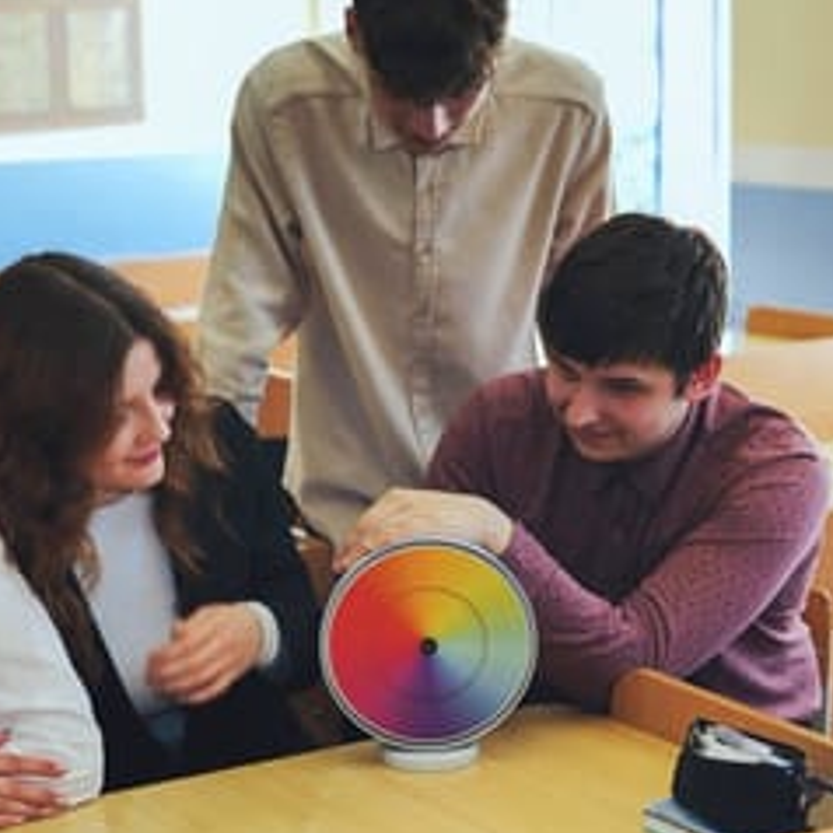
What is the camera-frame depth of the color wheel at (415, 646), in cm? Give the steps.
Opposite edges: (318, 646), (538, 646)
True size across the view ≈ 19.5 cm
Size in the image = 538 - 318 = 220 px
Focal length ≈ 2190 px
Depth = focal length * true size / size in the image = 2190 * 19.5 / 220 = 194.1 cm
